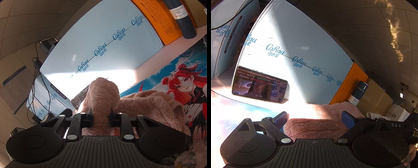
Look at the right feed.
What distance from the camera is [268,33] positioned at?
19.3cm

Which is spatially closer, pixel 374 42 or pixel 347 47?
pixel 374 42

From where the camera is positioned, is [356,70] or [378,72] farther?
[378,72]

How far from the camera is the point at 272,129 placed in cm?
7.6

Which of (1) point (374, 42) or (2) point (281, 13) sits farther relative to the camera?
(1) point (374, 42)

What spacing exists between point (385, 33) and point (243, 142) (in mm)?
2889

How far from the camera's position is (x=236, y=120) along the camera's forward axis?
0.130 m

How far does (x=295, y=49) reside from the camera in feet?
0.860

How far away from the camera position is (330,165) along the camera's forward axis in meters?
0.039

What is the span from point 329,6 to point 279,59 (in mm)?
2861

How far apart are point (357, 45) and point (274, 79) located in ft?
13.795

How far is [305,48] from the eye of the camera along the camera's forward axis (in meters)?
0.278

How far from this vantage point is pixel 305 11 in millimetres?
2761

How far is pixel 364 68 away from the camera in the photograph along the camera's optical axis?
5.662 m

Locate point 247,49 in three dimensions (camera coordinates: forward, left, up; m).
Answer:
(0.181, 0.164, 0.098)

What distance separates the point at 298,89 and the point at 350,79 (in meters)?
0.328

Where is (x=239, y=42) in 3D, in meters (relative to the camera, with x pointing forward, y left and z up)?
(0.266, 0.298, 0.185)

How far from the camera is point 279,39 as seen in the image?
0.218 m

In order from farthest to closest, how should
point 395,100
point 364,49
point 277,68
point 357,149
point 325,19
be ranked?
point 395,100
point 364,49
point 325,19
point 277,68
point 357,149

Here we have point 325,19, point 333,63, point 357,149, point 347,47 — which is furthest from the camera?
point 347,47

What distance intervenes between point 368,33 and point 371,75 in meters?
3.917

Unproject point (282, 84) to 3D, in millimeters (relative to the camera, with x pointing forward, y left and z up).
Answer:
(282, 98, 14)

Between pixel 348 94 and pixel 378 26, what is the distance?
2369mm
